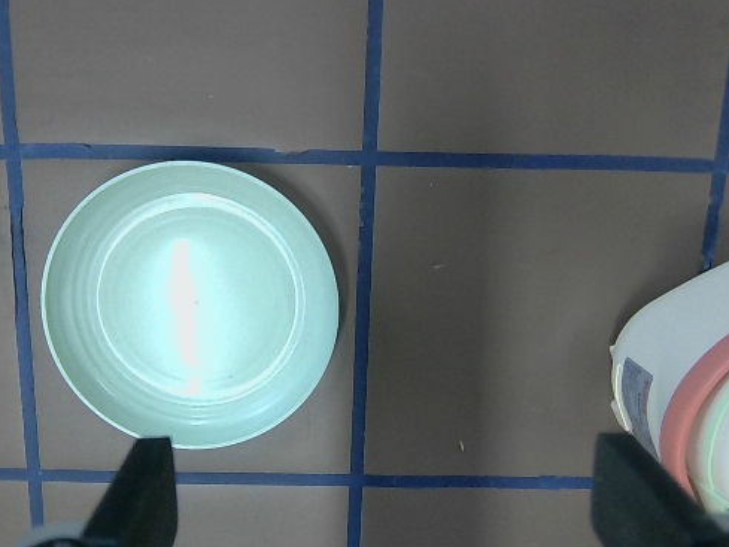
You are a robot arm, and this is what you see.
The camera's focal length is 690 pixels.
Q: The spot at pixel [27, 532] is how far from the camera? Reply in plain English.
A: The distance between the lens and the spot at pixel [27, 532] is 49.8 centimetres.
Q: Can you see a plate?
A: Yep.
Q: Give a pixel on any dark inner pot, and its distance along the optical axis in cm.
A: I can't find the dark inner pot in this picture.
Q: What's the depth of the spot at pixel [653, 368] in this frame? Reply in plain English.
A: The photo places the spot at pixel [653, 368] at a depth of 42.9 centimetres.
